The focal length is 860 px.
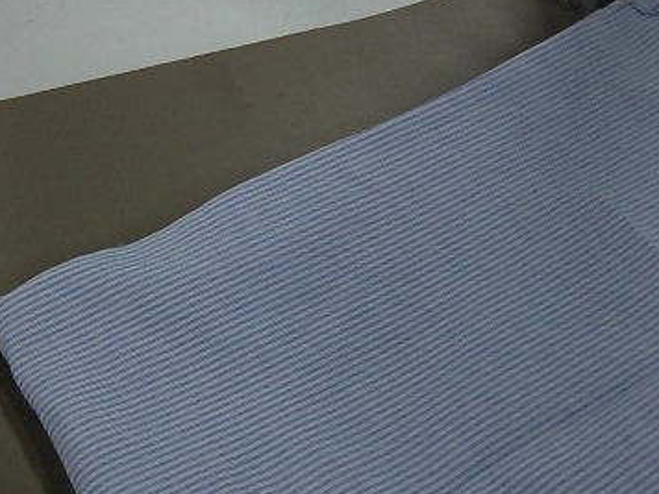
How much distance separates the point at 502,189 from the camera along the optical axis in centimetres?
35.8

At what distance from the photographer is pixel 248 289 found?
31.6 centimetres

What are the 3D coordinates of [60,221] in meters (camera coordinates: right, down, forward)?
(-0.104, -0.010, 0.327)

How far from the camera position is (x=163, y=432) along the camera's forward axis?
284mm

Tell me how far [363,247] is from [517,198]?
2.74 inches

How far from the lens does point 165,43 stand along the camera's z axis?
0.530 m

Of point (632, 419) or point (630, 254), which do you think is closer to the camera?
point (632, 419)

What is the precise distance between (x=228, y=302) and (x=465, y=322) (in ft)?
0.286

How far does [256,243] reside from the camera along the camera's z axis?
32.2 centimetres

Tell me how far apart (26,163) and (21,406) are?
0.105 m

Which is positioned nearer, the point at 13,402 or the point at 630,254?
the point at 13,402

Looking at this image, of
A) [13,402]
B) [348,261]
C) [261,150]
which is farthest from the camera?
[261,150]

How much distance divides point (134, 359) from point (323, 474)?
75 mm

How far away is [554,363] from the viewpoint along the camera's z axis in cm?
31.5

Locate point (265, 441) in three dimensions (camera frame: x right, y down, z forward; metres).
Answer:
(-0.021, 0.065, 0.288)

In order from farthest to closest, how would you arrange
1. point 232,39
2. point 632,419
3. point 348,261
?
point 232,39 → point 348,261 → point 632,419

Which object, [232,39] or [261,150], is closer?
[261,150]

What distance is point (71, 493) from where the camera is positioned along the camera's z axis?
0.272 metres

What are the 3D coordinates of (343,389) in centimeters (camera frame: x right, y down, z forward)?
(0.5, 5.0, 30.2)

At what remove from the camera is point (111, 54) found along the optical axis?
0.519 metres

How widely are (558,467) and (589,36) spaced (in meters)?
0.194

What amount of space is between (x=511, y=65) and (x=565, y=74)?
0.025m

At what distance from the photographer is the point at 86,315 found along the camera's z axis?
0.292m
